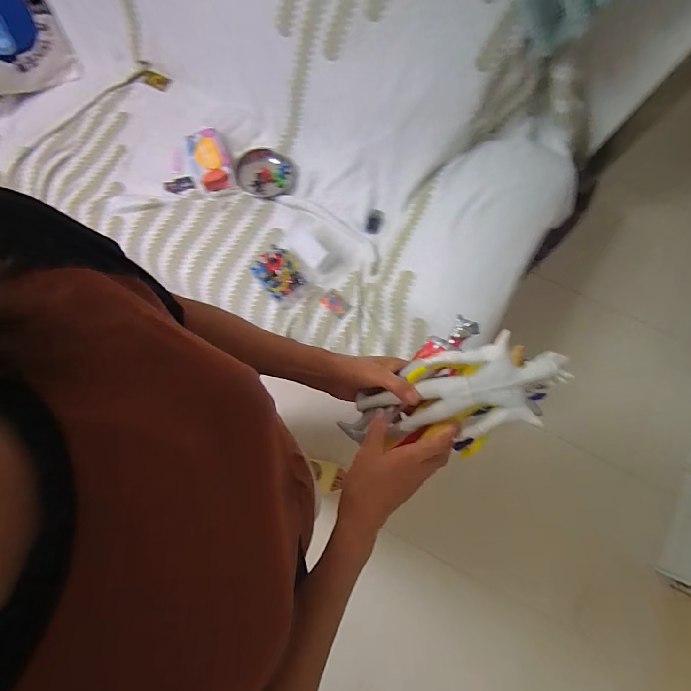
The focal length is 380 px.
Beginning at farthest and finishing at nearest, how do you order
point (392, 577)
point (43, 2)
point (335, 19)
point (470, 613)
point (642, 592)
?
1. point (392, 577)
2. point (470, 613)
3. point (642, 592)
4. point (43, 2)
5. point (335, 19)

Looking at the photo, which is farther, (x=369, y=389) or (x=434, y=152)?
(x=434, y=152)

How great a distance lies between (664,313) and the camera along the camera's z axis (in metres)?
1.625

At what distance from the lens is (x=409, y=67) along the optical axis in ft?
3.159

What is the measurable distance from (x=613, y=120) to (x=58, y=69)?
5.802 ft

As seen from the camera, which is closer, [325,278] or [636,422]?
[325,278]

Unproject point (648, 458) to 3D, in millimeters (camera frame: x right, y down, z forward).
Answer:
(1264, 472, 1568)

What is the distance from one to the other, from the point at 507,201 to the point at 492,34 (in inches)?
14.62

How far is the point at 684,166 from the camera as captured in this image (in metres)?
1.424

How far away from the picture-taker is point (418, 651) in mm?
1810

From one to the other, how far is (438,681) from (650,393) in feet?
5.274

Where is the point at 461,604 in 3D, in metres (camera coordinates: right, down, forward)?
(0.577, 1.286, 1.864)

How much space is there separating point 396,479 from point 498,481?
1.881 meters

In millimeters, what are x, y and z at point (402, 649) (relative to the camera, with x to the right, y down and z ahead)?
(276, 1482, 1832)

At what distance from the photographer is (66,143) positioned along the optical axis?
1215 millimetres

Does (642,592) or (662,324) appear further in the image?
(662,324)

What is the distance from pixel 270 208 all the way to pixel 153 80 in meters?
0.631

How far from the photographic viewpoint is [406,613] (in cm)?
192.4

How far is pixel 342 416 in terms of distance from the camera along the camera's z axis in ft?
4.649

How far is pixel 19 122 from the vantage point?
120.9 cm

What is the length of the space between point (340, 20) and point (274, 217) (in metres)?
0.517

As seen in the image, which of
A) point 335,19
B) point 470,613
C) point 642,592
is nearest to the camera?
point 335,19

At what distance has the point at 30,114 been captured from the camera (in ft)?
3.981
